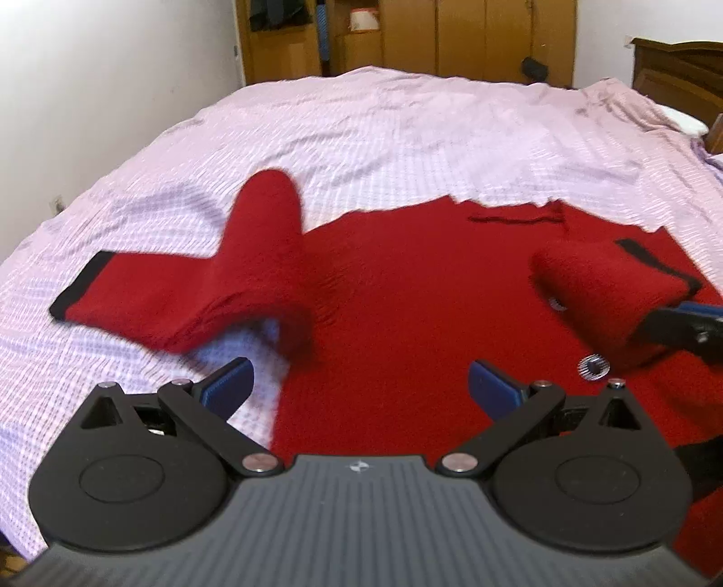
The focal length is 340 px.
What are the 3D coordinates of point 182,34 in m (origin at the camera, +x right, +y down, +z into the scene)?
(-1.416, -2.025, 1.819)

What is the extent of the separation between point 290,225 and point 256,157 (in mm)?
351

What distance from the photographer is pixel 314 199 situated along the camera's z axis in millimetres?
393

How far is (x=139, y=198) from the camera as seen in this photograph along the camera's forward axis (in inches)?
15.29

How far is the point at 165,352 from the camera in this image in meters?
0.224

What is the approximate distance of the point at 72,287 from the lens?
0.289m

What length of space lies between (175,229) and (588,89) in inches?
70.30

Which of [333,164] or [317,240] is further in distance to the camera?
[333,164]

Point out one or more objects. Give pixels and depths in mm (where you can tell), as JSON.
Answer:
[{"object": "red knit cardigan", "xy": [407, 297], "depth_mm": 267}, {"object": "dark headboard", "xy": [677, 76]}, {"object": "pink checked bed sheet", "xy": [407, 126], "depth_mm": 619}, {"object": "white wall", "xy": [91, 91]}]

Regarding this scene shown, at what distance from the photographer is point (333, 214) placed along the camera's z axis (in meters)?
0.371

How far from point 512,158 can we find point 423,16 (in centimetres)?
242.0

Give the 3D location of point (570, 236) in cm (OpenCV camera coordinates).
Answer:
(23.0, -5.8, 31.8)

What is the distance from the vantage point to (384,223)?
1.113ft

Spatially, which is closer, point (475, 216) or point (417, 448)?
point (417, 448)

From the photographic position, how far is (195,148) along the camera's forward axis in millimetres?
617

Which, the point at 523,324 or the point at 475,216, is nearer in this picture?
the point at 523,324

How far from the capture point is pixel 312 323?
0.209 metres
